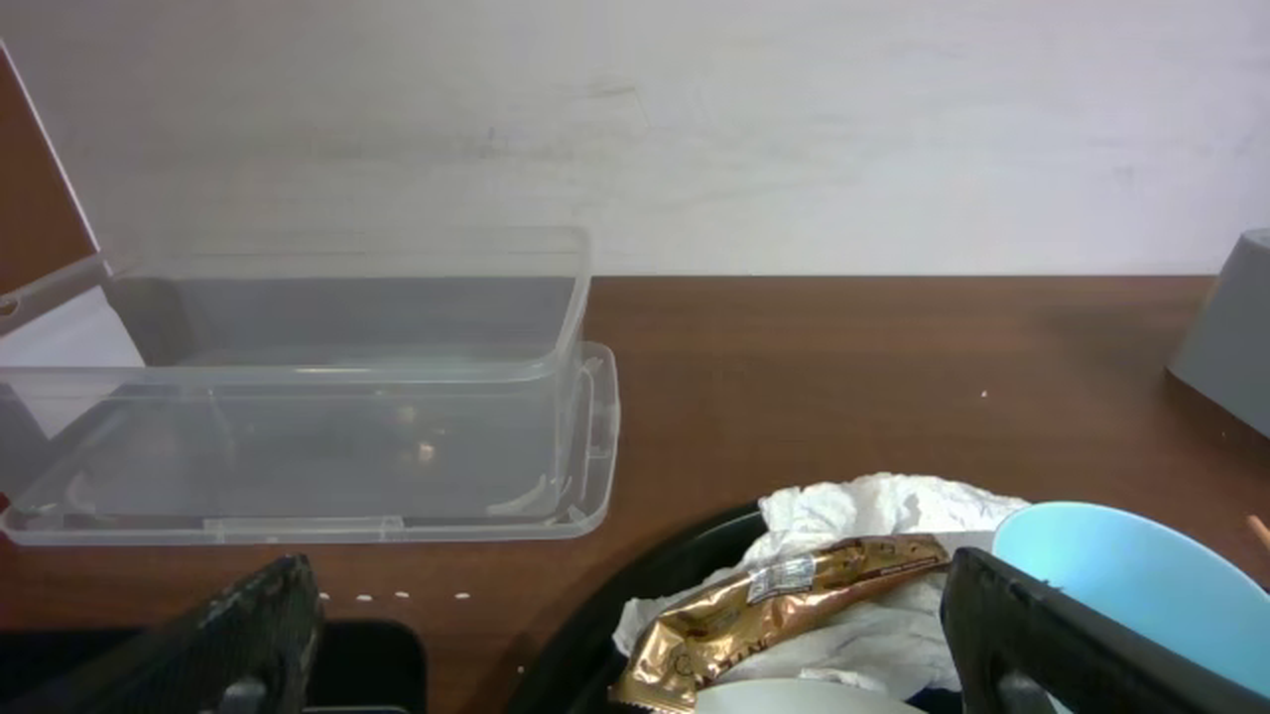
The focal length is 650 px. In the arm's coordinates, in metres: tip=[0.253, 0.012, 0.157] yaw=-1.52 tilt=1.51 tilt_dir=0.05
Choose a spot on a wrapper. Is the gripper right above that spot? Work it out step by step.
Wrapper: at (796, 594)
Spot straight below the gripper: below the image
Offset right in the image ≈ 0.064 m
Offset up in the image ≈ 0.115 m
Image right, in the arm's axes = (cos(yaw), sin(yaw)) = (cos(-1.52), sin(-1.52)) = (0.051, -0.999)
Image up, in the arm's axes = (-sin(yaw), cos(yaw)) = (0.999, 0.051)
Move = offset right × image right + offset up × image up = 0.064 × (0.051, -0.999) + 0.115 × (0.999, 0.051) = (0.118, -0.058) m
Goal = tip + move = (0.253, 0.012) + (0.118, -0.058) = (0.371, -0.046) m
Length of the move = √(0.118² + (-0.058)²) = 0.131 m
Lined up (within 0.02 m)? 0.131 ≥ 0.02, so no
